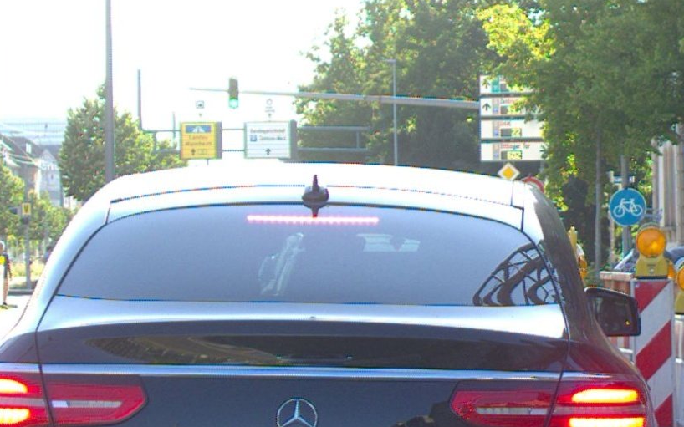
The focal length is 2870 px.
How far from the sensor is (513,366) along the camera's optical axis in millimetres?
7082

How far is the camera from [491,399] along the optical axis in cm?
702

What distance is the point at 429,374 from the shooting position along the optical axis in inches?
274

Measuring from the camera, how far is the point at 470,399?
7062mm

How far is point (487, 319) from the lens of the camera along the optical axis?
7.23m

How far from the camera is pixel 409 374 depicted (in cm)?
696

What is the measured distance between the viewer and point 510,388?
7054mm

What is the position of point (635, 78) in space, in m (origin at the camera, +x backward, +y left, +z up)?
(-43.15, -4.42, 2.02)

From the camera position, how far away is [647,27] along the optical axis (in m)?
43.4

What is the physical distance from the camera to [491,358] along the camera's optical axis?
7.02m
